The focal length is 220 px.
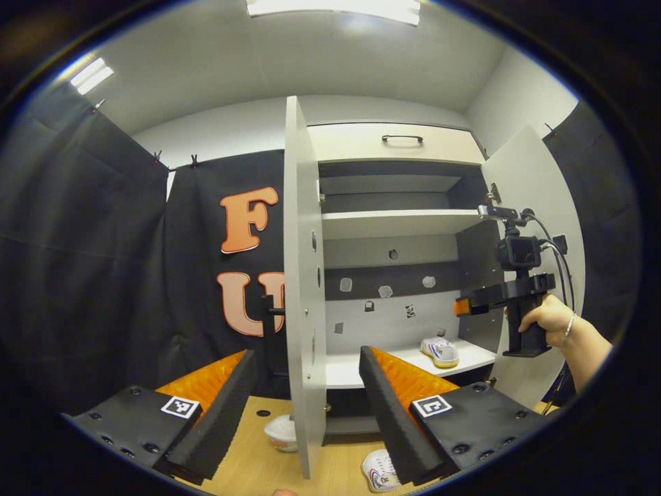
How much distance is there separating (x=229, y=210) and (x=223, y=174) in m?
0.247

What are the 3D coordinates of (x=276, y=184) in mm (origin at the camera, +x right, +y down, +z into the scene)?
(-256, -352, 1001)

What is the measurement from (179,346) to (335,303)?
76.6 cm

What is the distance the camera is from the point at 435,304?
0.762 m

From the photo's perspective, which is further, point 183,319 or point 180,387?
point 183,319

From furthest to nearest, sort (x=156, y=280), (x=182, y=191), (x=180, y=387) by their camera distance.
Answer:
(x=182, y=191) > (x=156, y=280) > (x=180, y=387)

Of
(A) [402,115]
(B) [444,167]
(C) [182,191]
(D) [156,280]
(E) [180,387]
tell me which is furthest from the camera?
(A) [402,115]

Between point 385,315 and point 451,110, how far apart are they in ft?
7.968

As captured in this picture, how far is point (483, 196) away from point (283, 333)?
3.202 ft

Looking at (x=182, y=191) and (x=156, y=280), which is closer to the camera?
(x=156, y=280)

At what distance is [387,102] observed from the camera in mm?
1673

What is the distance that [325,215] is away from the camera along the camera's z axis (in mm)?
537

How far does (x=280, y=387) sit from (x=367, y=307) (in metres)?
0.619

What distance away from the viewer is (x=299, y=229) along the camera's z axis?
0.805ft

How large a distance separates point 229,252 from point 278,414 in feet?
2.841

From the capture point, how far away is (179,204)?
94.7 centimetres

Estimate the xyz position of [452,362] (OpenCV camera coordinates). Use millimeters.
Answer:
(346, 348, 458)

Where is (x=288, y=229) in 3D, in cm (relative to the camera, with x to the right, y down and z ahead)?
(-4.5, -2.3, 23.3)

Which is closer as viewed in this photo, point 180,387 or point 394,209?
point 180,387

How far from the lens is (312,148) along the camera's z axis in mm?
446

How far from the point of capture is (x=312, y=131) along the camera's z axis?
0.550 meters

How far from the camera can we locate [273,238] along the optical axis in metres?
0.966

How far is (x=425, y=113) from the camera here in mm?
1646
